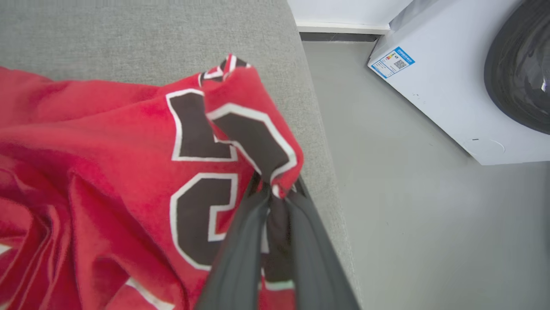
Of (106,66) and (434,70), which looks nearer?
(106,66)

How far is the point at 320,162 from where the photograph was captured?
19.7 centimetres

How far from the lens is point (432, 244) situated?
0.75 m

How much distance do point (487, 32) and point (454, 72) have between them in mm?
142

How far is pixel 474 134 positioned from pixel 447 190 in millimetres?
252

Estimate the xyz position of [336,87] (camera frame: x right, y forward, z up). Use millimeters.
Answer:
(214, 717, 223)

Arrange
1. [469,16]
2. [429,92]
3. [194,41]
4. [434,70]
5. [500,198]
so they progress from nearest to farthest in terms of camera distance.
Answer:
[194,41]
[469,16]
[434,70]
[429,92]
[500,198]

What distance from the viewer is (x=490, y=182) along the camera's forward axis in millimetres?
914

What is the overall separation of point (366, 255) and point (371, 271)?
5.2cm

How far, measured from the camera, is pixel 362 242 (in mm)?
638

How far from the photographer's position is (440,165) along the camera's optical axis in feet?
2.81

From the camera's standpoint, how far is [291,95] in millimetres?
201

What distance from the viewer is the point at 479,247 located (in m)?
0.82

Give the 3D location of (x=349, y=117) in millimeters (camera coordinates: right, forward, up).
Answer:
(266, 732, 122)

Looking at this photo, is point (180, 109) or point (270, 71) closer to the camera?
point (180, 109)

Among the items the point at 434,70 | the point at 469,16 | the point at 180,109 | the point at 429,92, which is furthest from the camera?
the point at 429,92

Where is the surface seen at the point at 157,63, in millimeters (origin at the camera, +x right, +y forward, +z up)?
(-91, 164, 70)

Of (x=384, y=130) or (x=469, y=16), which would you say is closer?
(x=469, y=16)

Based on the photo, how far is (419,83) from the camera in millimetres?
745

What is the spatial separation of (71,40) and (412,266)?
0.96 m

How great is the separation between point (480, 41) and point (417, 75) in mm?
188

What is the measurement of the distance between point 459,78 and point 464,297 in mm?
812

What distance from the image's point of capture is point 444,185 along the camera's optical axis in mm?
845
